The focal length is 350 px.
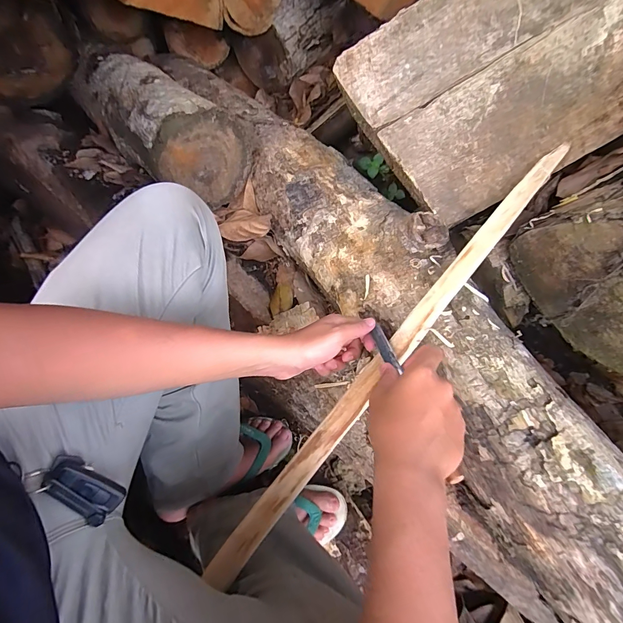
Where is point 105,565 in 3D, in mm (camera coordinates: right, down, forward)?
(-191, 237, 326)

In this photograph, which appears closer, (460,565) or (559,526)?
(559,526)

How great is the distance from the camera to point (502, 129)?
0.496 m

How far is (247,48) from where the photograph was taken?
1.040m

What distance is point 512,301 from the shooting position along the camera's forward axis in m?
0.682

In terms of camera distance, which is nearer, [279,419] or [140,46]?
[279,419]

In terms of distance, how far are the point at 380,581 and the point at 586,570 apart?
0.277 metres

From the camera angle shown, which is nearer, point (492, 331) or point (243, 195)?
point (492, 331)

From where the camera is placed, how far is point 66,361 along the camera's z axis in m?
0.297

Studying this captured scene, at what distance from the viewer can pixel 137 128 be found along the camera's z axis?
0.662m

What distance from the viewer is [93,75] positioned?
2.660 feet

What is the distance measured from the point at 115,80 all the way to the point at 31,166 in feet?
0.859

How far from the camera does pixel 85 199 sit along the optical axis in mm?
761

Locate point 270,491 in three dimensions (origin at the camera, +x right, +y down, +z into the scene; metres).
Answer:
(-0.048, 0.211, 0.411)

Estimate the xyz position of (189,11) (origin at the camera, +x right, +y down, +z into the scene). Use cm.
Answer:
(-27.9, -68.8, 80.3)

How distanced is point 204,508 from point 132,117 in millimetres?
713

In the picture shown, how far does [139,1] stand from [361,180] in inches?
25.01

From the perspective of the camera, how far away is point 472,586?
2.386 ft

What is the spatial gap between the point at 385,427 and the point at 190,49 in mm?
1264

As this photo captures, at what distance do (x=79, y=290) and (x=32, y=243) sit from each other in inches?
27.33

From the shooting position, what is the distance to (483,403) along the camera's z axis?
0.425 m

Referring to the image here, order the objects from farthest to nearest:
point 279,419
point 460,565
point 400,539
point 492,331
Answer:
1. point 460,565
2. point 279,419
3. point 492,331
4. point 400,539

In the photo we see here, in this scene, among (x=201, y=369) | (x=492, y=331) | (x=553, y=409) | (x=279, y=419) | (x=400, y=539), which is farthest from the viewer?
(x=279, y=419)
